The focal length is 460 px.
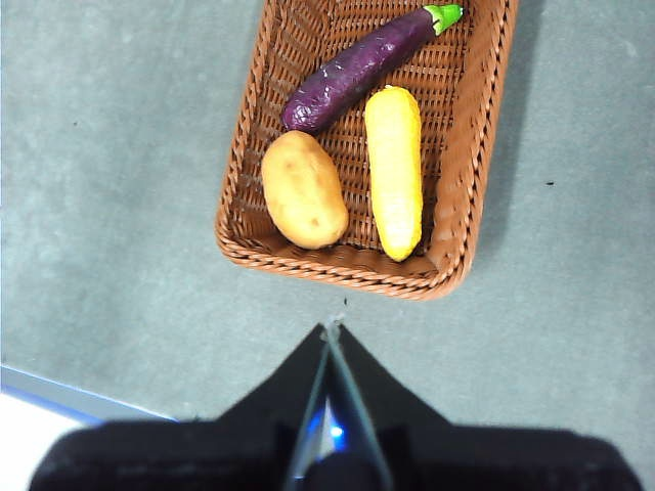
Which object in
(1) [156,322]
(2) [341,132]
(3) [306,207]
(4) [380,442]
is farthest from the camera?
(1) [156,322]

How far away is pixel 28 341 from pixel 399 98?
41.1 centimetres

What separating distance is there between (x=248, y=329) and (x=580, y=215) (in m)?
0.28

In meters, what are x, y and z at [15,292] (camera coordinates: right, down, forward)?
(-0.316, 0.048, 0.458)

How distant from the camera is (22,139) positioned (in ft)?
1.60

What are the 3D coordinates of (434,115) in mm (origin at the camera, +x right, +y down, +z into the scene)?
(81, -105, 377)

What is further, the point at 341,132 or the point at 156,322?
the point at 156,322

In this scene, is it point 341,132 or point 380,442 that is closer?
point 380,442

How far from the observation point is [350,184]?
0.39 meters

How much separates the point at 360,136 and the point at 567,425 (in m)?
0.27

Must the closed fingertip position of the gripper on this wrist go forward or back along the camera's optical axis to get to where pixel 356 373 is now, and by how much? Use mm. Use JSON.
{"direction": "back", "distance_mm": 37}

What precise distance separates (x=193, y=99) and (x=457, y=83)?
0.806 feet

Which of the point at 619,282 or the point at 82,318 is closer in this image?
the point at 619,282

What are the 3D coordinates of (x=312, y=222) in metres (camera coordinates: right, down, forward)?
(-0.017, -0.016, 0.337)

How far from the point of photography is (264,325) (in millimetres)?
393

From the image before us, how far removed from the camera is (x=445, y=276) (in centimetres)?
30.4

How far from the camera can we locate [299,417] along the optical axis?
0.08 metres

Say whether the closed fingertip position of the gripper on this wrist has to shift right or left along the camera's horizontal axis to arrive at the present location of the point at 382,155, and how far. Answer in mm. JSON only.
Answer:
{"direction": "right", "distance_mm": 34}

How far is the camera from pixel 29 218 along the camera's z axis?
46.9 centimetres

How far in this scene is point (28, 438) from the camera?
0.43 meters

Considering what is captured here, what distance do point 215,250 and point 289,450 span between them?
36.4 centimetres

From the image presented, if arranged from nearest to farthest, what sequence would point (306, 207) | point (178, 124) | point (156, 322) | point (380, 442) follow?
point (380, 442), point (306, 207), point (156, 322), point (178, 124)

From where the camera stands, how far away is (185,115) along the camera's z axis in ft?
1.46

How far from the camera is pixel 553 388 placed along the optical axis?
33.5cm

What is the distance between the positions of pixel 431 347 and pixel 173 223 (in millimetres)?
256

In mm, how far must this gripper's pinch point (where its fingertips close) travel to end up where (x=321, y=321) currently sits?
252

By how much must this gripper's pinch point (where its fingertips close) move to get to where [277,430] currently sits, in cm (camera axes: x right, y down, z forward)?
(-0.7, -0.2, -7.5)
